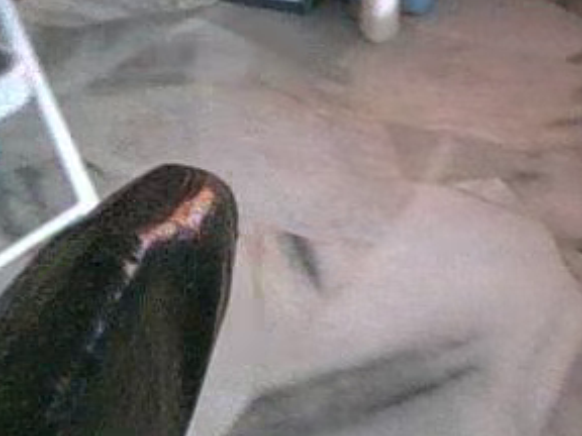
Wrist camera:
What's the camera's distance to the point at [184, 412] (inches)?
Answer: Approx. 3.7 inches
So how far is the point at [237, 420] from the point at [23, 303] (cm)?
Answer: Approx. 93.5 centimetres
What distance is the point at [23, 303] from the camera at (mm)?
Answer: Approx. 73 millimetres
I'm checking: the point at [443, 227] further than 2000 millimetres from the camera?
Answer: No
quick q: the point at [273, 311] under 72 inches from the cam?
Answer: Yes
